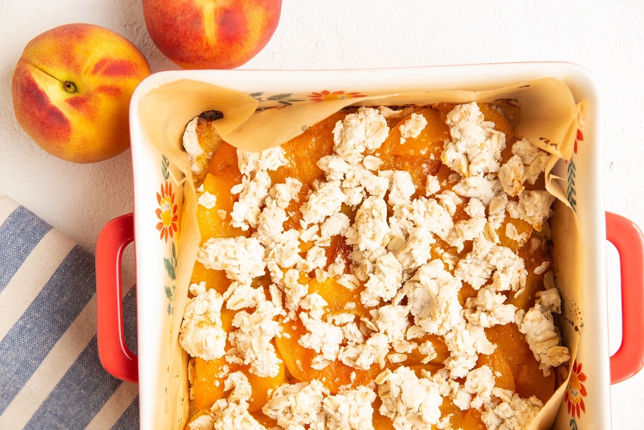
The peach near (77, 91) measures 7.0 cm across.
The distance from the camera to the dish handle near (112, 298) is 39.1 cm.
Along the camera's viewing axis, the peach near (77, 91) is 39.6 cm out.
